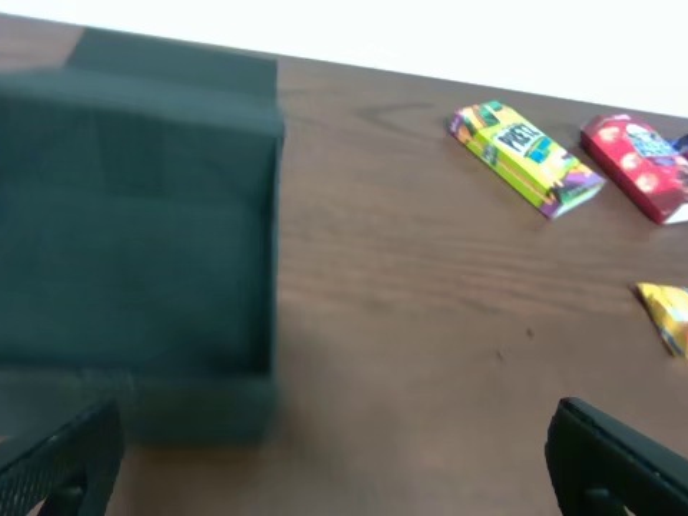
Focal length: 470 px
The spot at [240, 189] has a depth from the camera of 14 in.
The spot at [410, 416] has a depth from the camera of 11 in.
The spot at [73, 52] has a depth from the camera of 18 in.
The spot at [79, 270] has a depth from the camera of 12 in.
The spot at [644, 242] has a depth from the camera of 18 in.
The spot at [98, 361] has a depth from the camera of 10 in.
